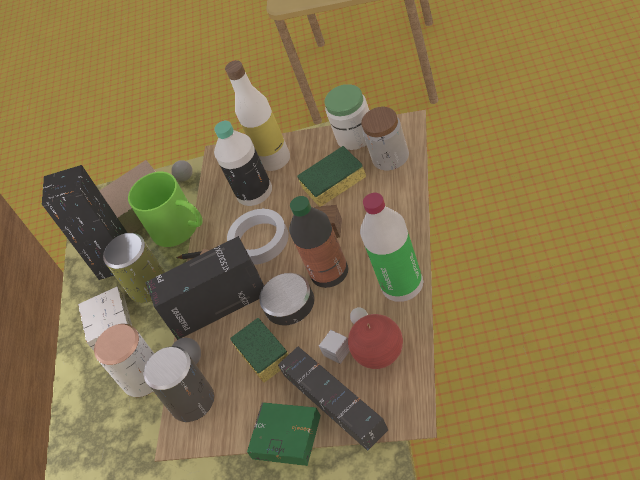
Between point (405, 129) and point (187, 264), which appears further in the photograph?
point (405, 129)

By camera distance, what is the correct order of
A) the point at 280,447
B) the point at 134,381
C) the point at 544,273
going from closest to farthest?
the point at 280,447, the point at 134,381, the point at 544,273

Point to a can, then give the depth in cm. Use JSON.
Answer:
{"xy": [179, 384], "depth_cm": 141.5}

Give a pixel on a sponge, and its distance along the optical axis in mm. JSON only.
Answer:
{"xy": [260, 349], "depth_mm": 1500}

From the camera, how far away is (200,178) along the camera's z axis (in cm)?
182.3

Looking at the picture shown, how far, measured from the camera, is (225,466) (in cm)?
143.2

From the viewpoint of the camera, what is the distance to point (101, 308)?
1.653 meters

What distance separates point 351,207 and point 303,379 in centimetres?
36.2

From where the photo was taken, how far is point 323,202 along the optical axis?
169.1 cm

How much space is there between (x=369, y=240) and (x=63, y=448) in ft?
1.933

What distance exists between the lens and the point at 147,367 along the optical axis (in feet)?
4.725

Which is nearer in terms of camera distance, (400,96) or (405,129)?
(405,129)

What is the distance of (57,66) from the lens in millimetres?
3723

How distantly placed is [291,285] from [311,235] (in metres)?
0.114

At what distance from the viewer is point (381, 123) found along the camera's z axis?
64.51 inches

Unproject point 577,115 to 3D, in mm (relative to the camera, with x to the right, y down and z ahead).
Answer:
(758, -366, 2856)

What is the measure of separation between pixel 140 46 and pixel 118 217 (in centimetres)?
205.6

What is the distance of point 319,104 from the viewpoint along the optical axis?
318.9 centimetres

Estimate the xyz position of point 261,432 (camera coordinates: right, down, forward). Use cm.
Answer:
(-8.5, 28.1, 141.7)
